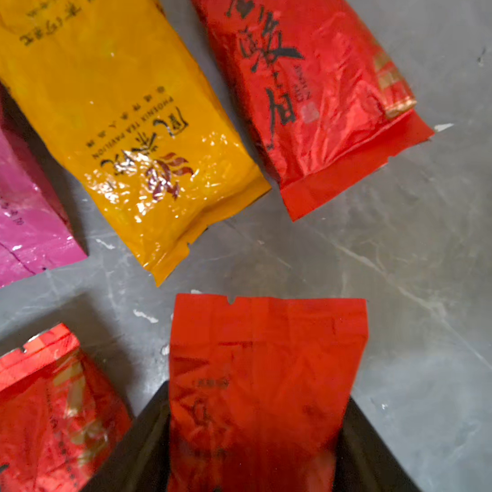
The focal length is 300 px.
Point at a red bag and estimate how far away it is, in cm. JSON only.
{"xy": [322, 91], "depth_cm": 9.9}
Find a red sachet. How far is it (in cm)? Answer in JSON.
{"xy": [32, 420], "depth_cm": 10.8}
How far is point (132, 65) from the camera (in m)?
0.092
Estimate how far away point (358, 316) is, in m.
0.069
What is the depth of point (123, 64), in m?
0.092
